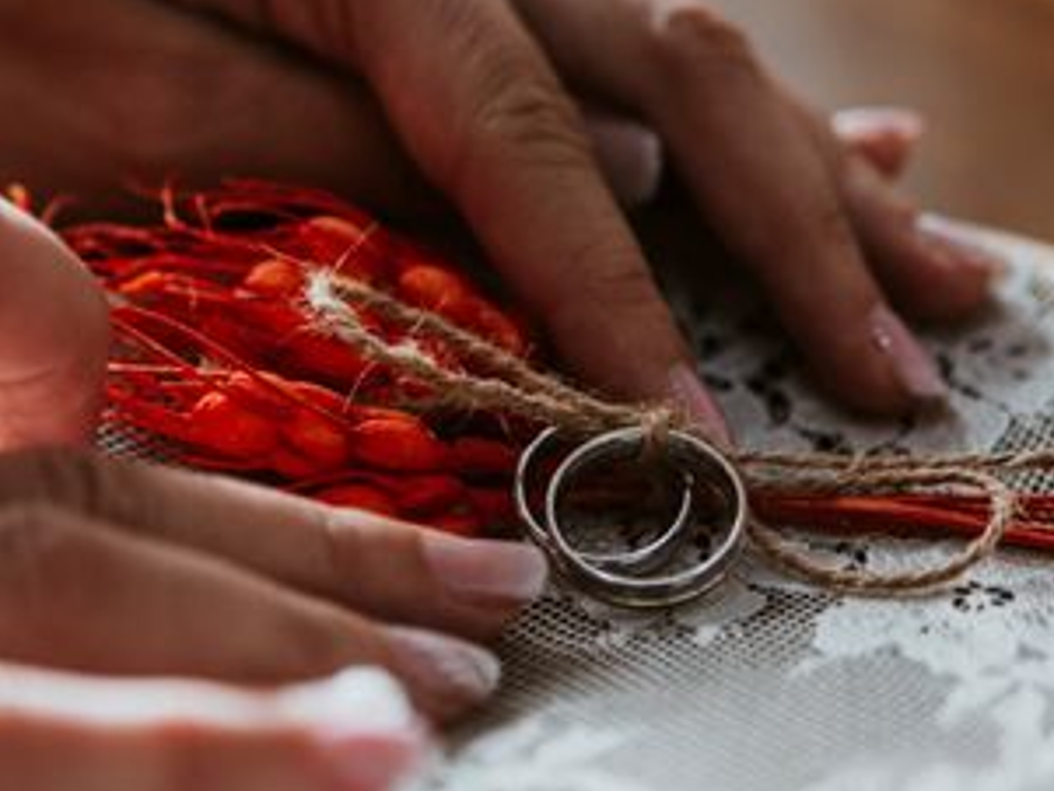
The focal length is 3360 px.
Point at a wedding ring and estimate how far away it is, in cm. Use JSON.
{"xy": [674, 579], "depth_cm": 33.6}
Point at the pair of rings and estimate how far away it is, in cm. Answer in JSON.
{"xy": [621, 474], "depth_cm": 35.2}
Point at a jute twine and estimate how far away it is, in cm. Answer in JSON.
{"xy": [758, 467], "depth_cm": 35.1}
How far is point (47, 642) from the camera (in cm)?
30.6
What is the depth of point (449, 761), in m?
0.318
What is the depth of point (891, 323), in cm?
37.2
